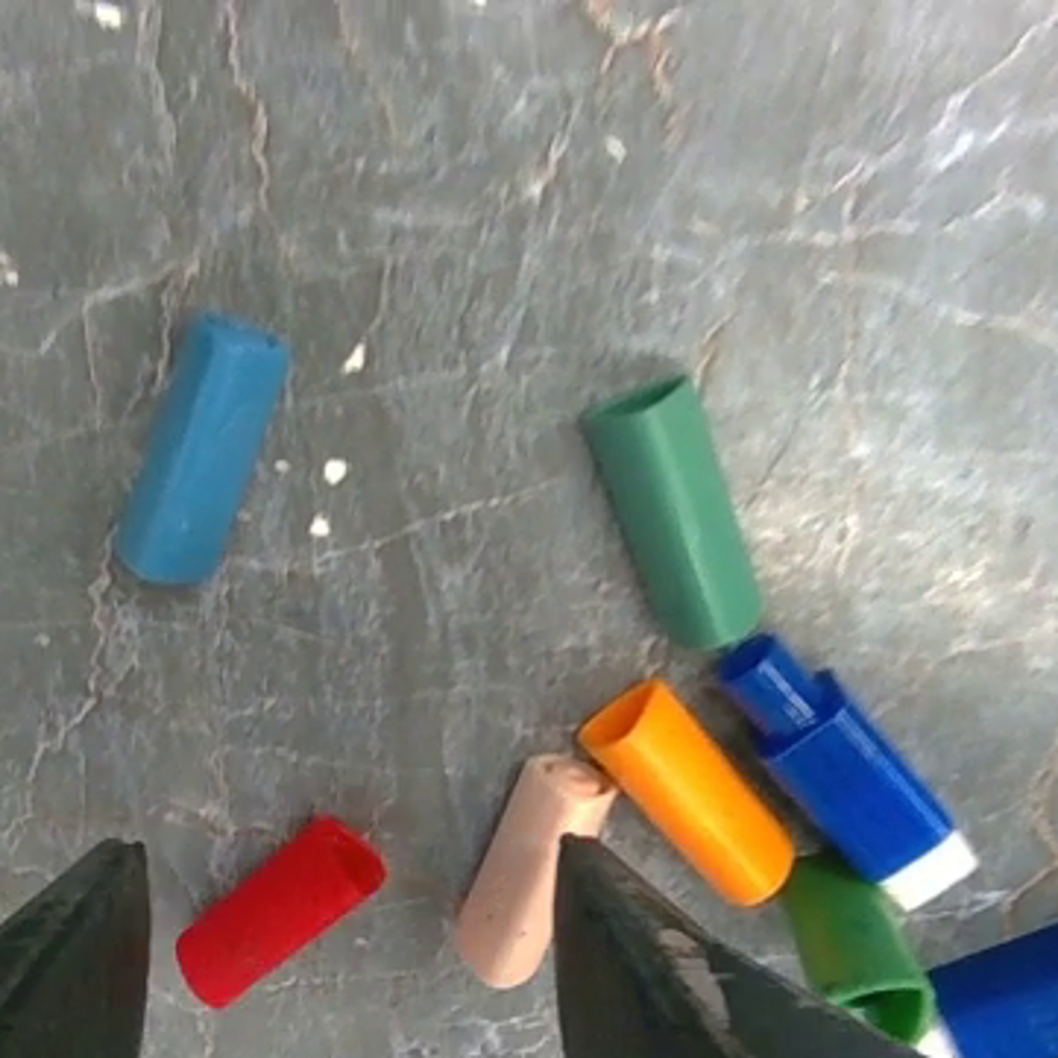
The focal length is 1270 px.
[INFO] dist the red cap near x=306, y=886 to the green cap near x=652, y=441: 72 millimetres
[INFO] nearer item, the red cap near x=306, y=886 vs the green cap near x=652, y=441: The green cap
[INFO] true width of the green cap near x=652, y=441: 13 millimetres
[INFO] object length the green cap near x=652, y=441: 31 millimetres
